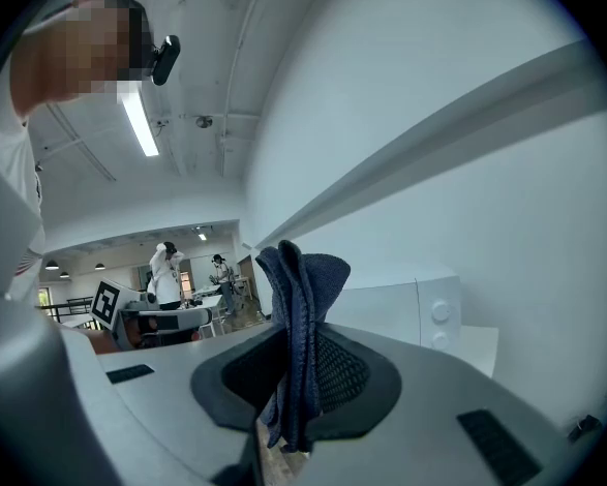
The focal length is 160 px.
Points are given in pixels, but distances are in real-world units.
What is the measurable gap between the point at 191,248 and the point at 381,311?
578.9 cm

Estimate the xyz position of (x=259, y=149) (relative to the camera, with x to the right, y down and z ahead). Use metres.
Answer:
(-0.622, -1.320, 1.976)

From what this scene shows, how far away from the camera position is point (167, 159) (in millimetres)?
2213

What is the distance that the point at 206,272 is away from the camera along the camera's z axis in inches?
187.25

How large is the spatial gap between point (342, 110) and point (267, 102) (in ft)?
4.837

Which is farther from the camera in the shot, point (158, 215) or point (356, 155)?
point (158, 215)

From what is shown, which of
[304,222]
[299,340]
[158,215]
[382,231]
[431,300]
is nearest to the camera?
[299,340]

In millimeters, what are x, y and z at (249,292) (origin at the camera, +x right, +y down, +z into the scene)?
(-1848, 1689, 5080)

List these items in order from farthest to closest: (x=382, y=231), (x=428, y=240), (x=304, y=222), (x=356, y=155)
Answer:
(x=304, y=222), (x=382, y=231), (x=356, y=155), (x=428, y=240)

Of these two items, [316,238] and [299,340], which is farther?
[316,238]

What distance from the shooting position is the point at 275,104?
1.342 meters

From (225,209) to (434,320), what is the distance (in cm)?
346.0

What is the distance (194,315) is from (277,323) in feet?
0.552

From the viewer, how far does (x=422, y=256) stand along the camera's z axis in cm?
62.1

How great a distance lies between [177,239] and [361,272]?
5.706 m

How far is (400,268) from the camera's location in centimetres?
72.5

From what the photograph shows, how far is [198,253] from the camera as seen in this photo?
4.675 m

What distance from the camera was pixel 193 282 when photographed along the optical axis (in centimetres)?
449.2

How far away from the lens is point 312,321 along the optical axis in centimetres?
9.2

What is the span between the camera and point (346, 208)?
1.009 meters

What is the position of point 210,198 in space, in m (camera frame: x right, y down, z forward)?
(-1.914, -0.934, 2.887)

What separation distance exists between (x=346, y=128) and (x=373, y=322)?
2.794 feet

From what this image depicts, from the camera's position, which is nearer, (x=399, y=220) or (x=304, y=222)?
(x=399, y=220)
